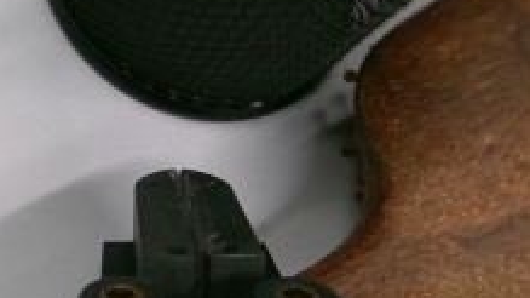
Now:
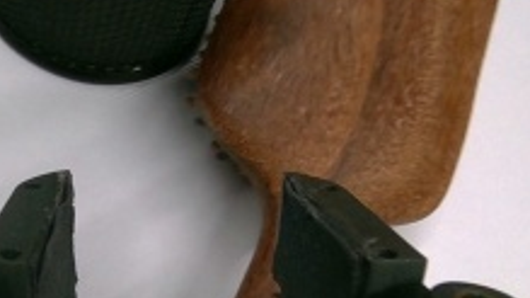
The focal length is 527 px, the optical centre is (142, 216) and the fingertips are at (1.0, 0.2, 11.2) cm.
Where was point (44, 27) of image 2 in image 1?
[137, 37]
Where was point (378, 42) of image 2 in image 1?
out of view
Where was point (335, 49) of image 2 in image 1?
out of view
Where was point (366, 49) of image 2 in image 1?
out of view
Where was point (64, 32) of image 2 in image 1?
[163, 47]
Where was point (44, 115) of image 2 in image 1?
[128, 146]
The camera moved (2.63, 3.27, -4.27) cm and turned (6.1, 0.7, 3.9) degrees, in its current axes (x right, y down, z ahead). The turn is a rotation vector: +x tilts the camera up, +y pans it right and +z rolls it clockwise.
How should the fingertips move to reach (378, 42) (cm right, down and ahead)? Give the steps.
Same point in image 1: out of view, so can't triangulate
Depth: about 14.7 cm
Right of the camera = (x - centre x) * depth / focal length = (378 - 142) * 14.7 / 527 = 6.6 cm
Down from the camera = (y - centre y) * depth / focal length = (42 - 216) * 14.7 / 527 = -4.9 cm
From the fingertips = (right, down, depth) - fingertips = (6.6, -4.9, 14.7) - (1.0, 0.2, 11.2) = (5.6, -5.1, 3.5) cm
Is that point where the fingertips would close? no
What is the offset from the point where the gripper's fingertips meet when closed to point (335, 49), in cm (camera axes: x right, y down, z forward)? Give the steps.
Same point in image 1: out of view, so can't triangulate
Depth: about 14.5 cm
Right of the camera = (x - centre x) * depth / focal length = (335 - 142) * 14.5 / 527 = 5.3 cm
Down from the camera = (y - centre y) * depth / focal length = (49 - 216) * 14.5 / 527 = -4.6 cm
From the fingertips = (right, down, depth) - fingertips = (5.3, -4.6, 14.5) - (1.0, 0.2, 11.2) = (4.3, -4.8, 3.3) cm
Is that point where the fingertips would close? no
